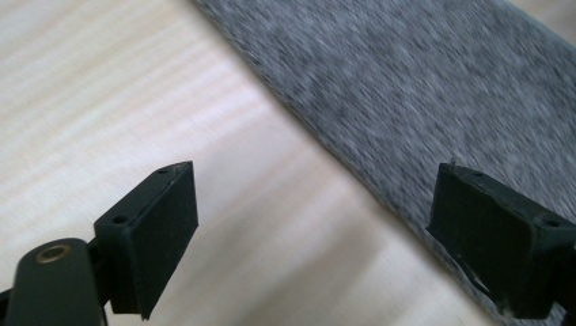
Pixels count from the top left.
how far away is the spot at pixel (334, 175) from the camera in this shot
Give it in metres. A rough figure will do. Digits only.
0.13
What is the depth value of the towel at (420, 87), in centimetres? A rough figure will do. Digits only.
14
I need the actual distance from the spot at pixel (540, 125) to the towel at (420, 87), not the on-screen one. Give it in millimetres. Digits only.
57
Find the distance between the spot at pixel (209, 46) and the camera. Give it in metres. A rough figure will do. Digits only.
0.15
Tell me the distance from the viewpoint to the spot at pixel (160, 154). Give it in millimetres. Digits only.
129
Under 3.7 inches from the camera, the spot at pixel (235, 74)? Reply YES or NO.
NO
